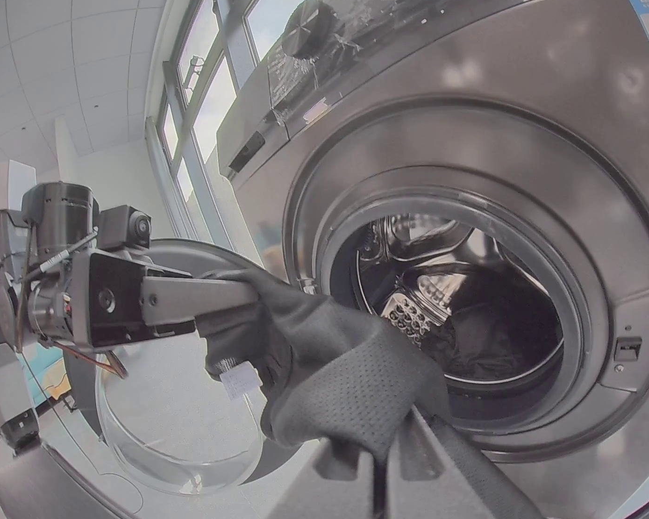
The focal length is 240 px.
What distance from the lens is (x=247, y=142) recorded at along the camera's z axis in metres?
0.309

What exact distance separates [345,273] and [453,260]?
275 millimetres

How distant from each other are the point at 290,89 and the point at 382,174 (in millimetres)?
131

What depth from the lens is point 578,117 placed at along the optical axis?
0.250 ft

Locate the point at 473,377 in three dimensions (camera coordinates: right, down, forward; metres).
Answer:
(0.239, 0.200, 0.328)

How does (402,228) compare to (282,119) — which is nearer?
(282,119)

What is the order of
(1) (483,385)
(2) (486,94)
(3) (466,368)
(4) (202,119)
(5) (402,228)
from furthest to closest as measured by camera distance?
(4) (202,119), (5) (402,228), (3) (466,368), (1) (483,385), (2) (486,94)

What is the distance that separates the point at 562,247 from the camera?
0.116 meters

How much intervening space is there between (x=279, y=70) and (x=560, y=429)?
50.2cm

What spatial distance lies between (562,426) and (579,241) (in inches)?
8.54

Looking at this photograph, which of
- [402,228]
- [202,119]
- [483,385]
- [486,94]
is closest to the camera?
[486,94]

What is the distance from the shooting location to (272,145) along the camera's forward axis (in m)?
0.284

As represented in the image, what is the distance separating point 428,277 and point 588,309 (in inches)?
17.55

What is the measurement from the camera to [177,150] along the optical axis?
2804mm

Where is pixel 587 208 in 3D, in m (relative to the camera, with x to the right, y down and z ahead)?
(0.162, -0.033, 0.095)

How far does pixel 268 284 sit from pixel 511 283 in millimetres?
465

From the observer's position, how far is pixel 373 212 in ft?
0.733

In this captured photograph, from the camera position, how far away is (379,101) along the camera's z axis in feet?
0.544

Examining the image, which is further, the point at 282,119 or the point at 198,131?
the point at 198,131

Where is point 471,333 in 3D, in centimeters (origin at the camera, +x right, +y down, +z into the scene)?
(26.0, 13.7, 37.5)

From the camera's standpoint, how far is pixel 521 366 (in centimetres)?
27.9

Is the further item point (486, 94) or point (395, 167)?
point (395, 167)

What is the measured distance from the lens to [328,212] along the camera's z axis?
279mm
